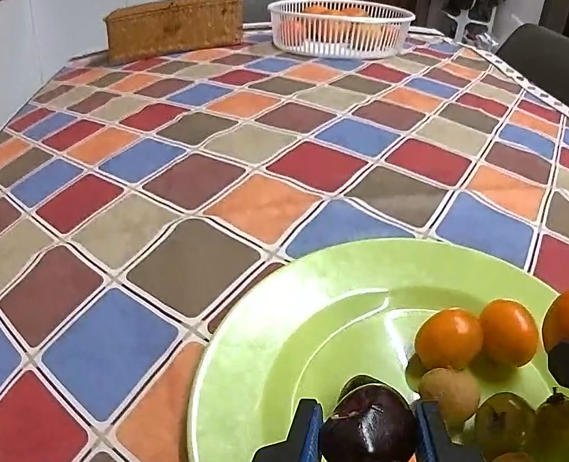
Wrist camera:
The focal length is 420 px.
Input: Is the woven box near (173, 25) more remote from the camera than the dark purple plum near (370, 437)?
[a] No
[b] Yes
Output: b
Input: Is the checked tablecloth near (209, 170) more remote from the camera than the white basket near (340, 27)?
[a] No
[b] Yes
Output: a
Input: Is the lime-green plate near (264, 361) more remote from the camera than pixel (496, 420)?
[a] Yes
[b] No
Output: a
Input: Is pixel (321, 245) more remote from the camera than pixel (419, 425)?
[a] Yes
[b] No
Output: a
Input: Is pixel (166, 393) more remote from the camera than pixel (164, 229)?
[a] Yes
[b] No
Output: b
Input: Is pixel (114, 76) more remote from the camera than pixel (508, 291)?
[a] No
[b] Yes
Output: b
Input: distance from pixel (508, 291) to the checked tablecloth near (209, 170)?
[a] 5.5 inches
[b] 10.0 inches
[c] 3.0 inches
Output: b
